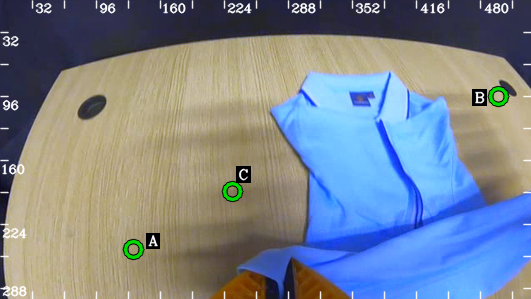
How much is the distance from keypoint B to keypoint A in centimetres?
Close to 72.8 cm.
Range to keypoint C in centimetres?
Close to 30.1 cm.
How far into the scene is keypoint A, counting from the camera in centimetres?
Maybe 25.5 cm.
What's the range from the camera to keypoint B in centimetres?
It's 40.8 cm away.
